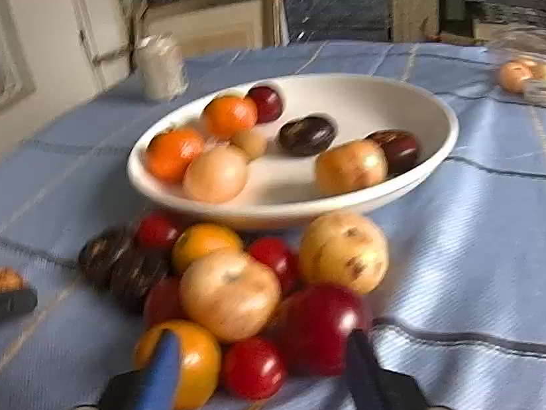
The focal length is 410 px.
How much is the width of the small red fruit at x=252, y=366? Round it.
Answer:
3 cm
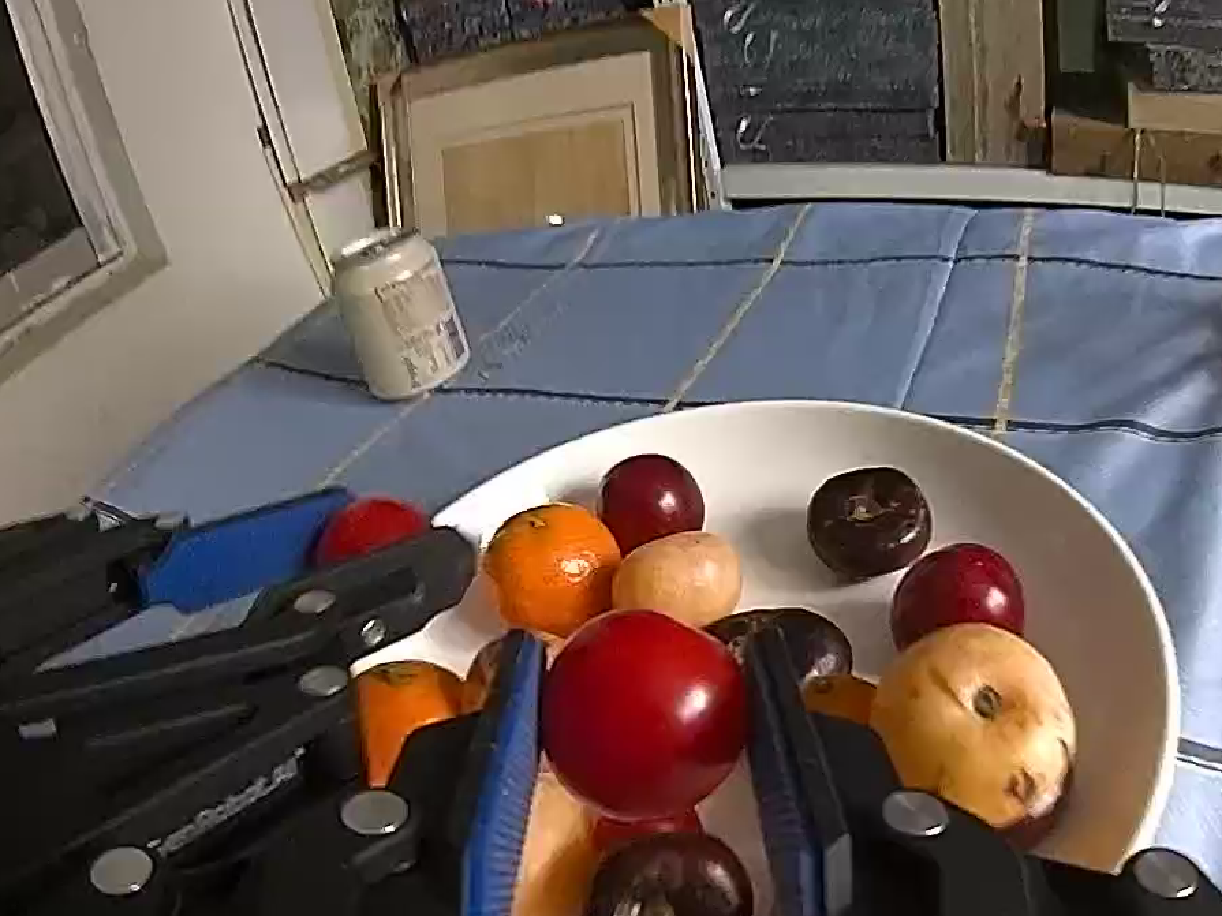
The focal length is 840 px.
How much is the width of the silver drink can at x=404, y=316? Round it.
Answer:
6 cm
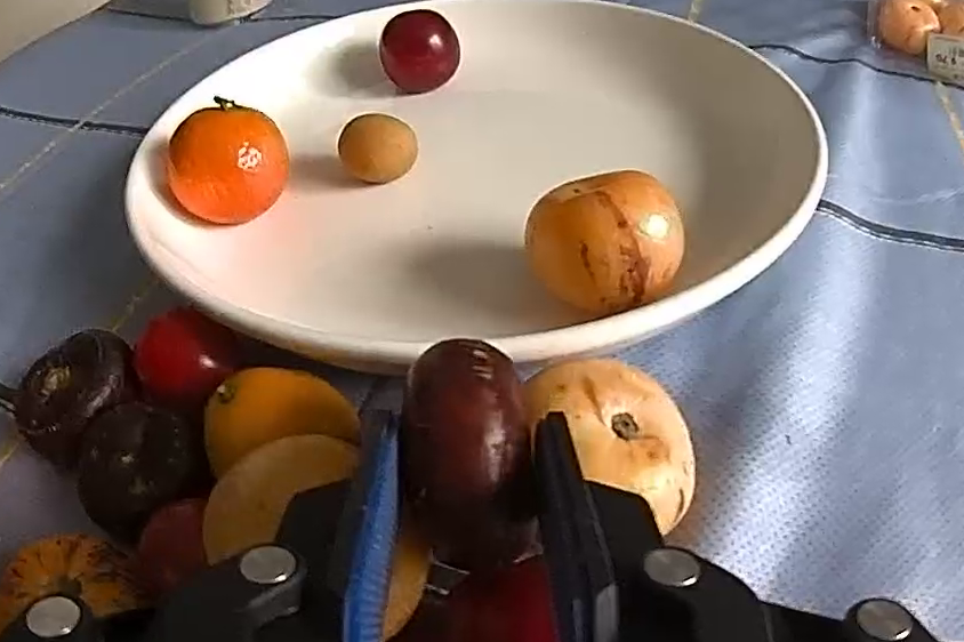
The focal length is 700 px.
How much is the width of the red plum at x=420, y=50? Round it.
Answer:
4 cm
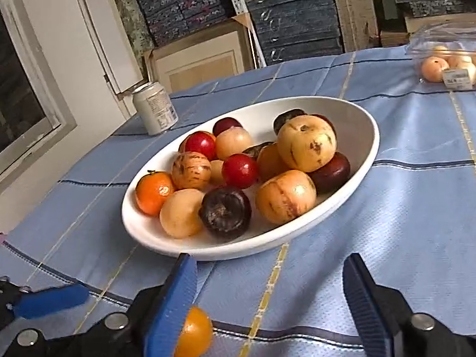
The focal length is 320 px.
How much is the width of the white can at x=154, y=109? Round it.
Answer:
6 cm
